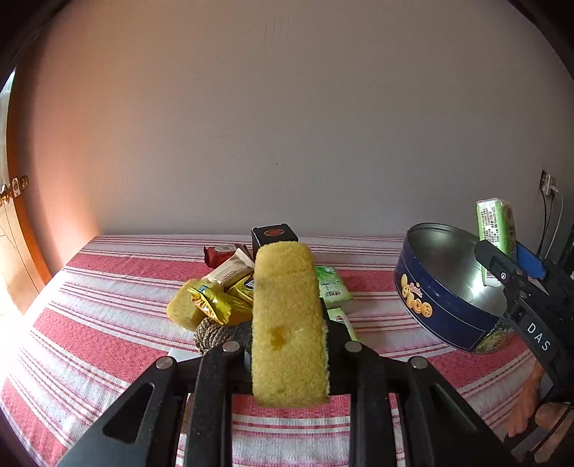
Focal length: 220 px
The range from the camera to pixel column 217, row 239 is 15.9 in.
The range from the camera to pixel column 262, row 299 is 2.9 in.
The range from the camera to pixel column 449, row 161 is 13.9 in.
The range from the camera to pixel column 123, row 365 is 6.5 in.
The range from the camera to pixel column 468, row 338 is 7.1 in.
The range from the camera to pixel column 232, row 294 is 10.5 in.
